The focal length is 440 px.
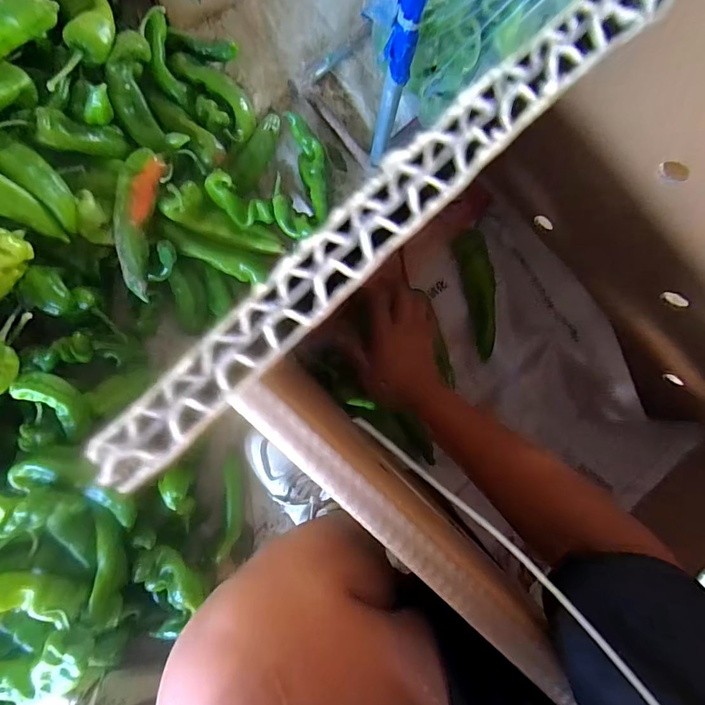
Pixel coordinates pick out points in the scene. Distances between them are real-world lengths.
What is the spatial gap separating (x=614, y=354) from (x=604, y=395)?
0.205ft

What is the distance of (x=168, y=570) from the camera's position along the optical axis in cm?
56.1

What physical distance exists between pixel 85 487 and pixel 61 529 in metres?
0.065

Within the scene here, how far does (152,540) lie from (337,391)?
308mm

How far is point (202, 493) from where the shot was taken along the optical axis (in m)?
0.644

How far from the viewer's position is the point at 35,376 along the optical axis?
503 mm

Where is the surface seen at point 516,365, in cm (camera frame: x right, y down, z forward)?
(23.5, 1.9, 62.8)

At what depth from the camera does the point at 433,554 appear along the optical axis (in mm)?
244

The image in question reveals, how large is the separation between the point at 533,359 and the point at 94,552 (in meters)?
0.632

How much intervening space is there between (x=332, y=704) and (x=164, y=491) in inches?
15.96

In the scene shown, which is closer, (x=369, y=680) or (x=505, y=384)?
(x=369, y=680)

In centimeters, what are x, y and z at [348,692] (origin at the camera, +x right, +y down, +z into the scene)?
(-0.2, 17.3, 22.2)

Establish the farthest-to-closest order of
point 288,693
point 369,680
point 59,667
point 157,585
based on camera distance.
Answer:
point 157,585 > point 59,667 > point 369,680 > point 288,693

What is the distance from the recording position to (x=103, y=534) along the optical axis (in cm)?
52.8

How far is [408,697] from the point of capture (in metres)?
0.241

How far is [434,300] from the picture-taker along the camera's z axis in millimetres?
614

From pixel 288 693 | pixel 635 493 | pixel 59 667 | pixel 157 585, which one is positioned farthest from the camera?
pixel 635 493

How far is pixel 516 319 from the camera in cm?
62.2

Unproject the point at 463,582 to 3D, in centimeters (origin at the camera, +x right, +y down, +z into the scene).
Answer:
(6.3, 13.0, 24.7)

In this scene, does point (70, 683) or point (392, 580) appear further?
point (70, 683)

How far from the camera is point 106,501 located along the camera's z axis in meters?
0.519

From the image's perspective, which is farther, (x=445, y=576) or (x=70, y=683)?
(x=70, y=683)

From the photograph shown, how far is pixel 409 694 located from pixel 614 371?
478 millimetres
